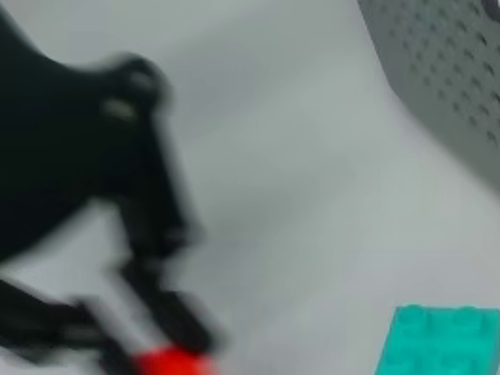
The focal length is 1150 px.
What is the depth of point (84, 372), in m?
0.406
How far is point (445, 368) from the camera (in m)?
0.329
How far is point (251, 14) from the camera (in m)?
0.547
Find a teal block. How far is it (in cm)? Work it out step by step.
Location: (438, 360)
Edges: (383, 353), (498, 361)
Span in the image = √((498 − 383)² + (361 − 353)²) = 115 px
Physical span ≈ 3.2 cm
Depth = focal length × physical span ÷ span in the image = 1150 × 3.2 ÷ 115 = 32.0 cm
